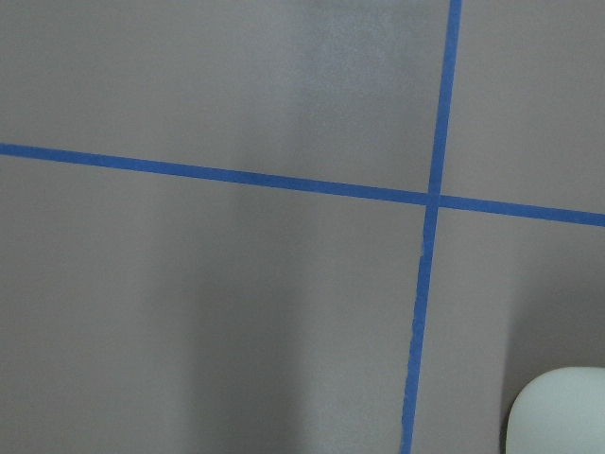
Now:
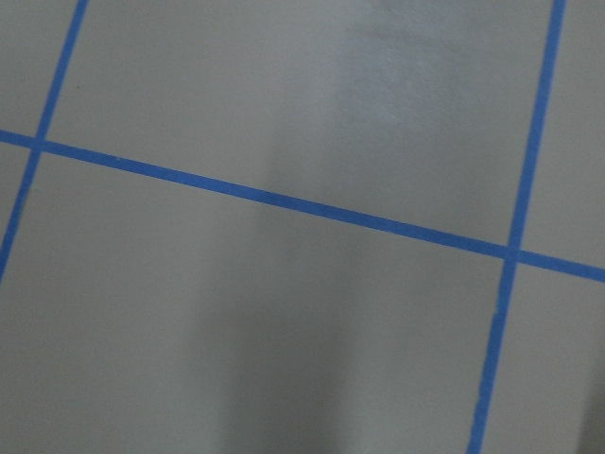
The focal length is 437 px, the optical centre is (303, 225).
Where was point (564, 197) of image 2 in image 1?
[477, 142]
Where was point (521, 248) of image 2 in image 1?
[440, 193]
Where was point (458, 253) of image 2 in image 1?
[383, 205]
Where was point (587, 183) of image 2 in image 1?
[497, 126]
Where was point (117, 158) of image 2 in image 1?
[49, 147]
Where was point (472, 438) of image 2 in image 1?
[410, 371]
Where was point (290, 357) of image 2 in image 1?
[238, 319]
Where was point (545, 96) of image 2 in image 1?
[453, 48]
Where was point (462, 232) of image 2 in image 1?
[386, 184]
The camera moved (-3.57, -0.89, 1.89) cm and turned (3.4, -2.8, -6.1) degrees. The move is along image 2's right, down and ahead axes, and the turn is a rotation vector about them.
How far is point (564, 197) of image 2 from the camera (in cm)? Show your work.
Match in image 1: (477, 142)
Lens distortion: small
With the camera's turn undone = (477, 142) rotated by (-3.4, 2.8, 6.1) degrees = (507, 187)
Shift in x = 507 - 564 = -57 px
Pixels from centre = 507 - 303 = 204 px
Depth = (focal length · move right - pixels from centre · move ahead) / shift = (437 · (-3.57) - 204 · 1.89) / (-57) = (-1560.09 - 385.56) / (-57) = -1945.65 / (-57) = 34.1 cm
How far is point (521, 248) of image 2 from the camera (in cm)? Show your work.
Match in image 1: (440, 193)
Lens distortion: small
With the camera's turn undone = (440, 193) rotated by (-3.4, 2.8, 6.1) degrees = (465, 235)
Shift in x = 465 - 521 = -56 px
Pixels from centre = 465 - 303 = 162 px
Depth = (focal length · move right - pixels from centre · move ahead) / shift = (437 · (-3.57) - 162 · 1.89) / (-56) = (-1560.09 - 306.18) / (-56) = -1866.27 / (-56) = 33.3 cm
